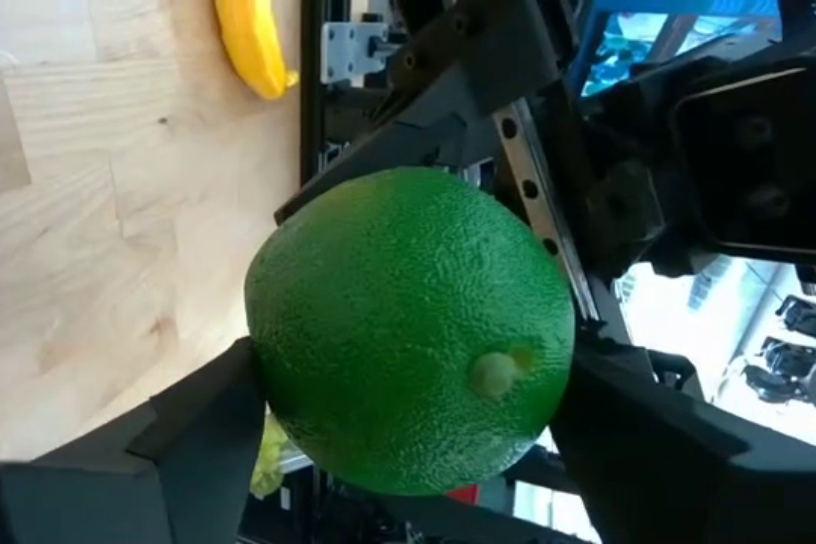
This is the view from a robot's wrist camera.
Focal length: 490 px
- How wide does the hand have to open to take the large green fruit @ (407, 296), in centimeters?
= 5.7
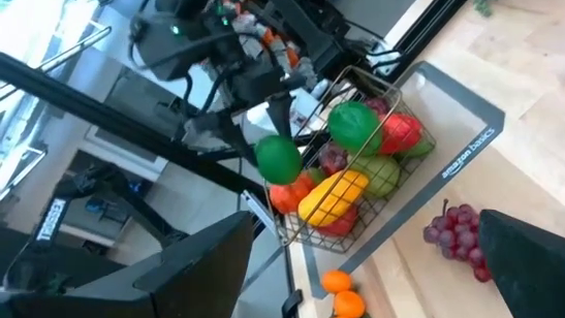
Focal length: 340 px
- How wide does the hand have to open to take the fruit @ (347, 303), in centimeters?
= 4.4
